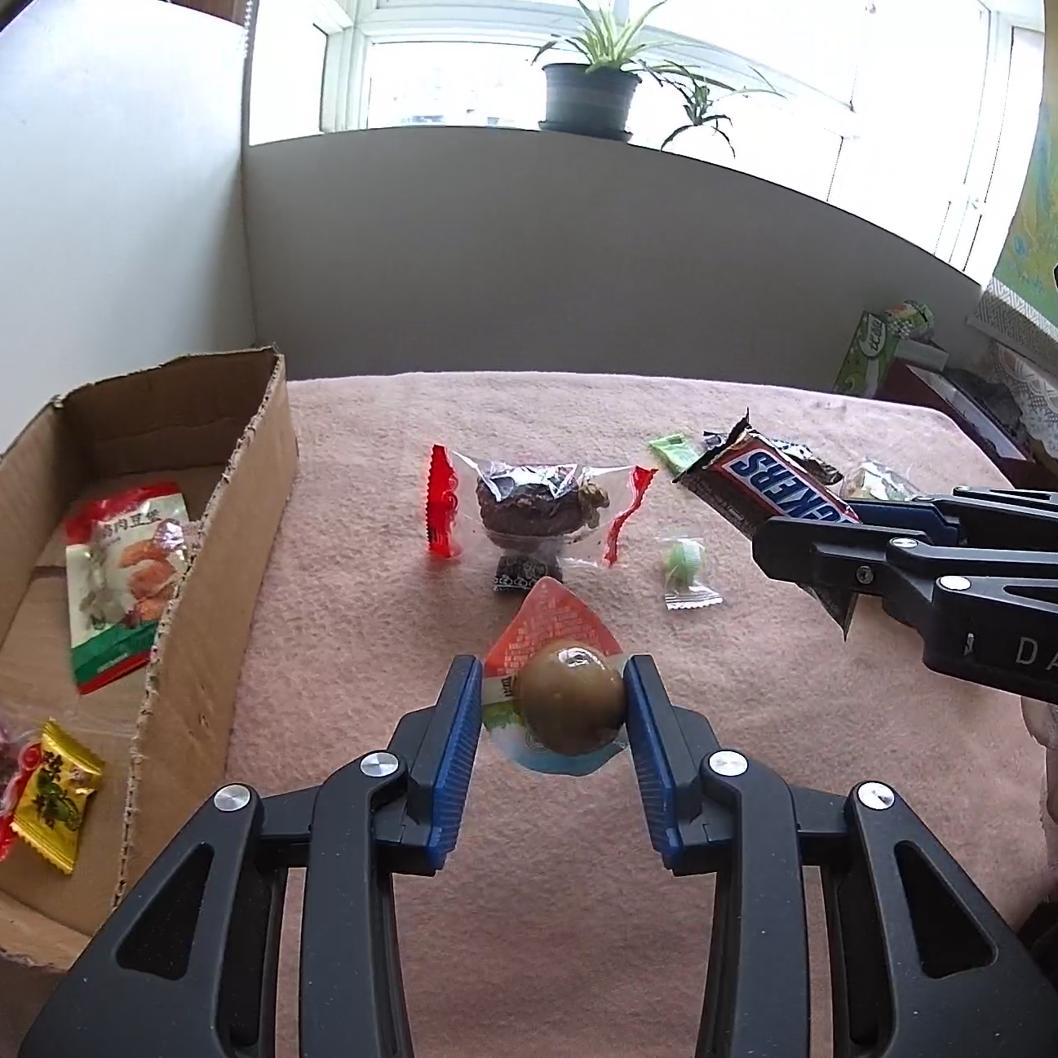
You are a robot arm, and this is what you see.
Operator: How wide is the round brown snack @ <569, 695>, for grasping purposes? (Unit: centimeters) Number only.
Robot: 2.6
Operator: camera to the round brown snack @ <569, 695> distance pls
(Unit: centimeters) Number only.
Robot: 10.8
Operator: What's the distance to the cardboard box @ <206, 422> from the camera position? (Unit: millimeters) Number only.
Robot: 217
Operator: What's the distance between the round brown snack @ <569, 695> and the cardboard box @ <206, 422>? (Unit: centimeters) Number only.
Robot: 23.9
